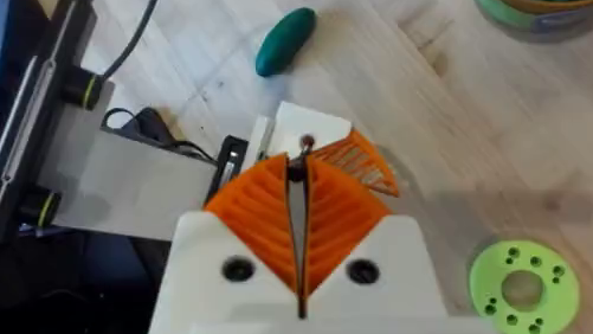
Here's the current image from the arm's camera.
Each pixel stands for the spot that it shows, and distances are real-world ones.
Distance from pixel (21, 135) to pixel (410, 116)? 35.2cm
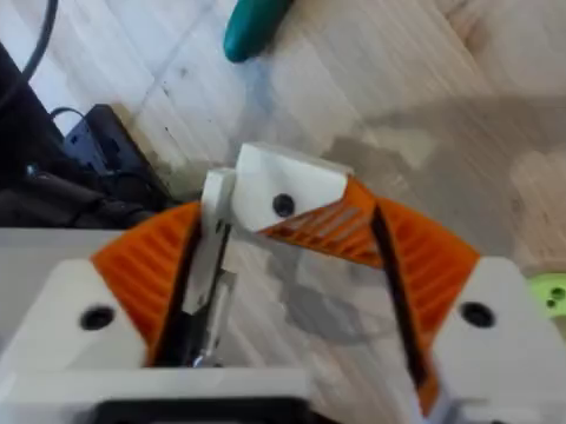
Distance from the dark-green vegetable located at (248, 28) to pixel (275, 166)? 19.2cm
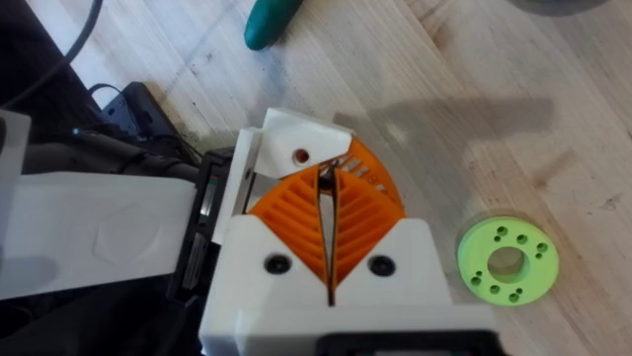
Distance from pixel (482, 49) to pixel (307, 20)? 17.5cm
